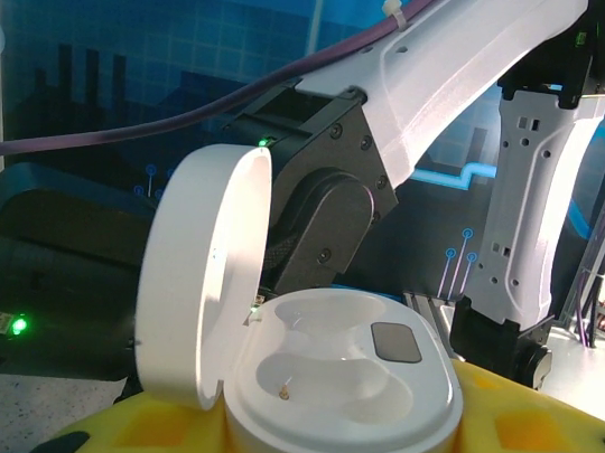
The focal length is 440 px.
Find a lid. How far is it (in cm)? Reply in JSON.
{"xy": [202, 281], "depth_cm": 6.3}
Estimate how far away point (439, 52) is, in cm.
20.7
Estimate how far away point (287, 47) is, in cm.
65.7
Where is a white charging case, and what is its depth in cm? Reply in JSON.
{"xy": [353, 392], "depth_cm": 7.5}
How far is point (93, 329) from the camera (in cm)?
14.3
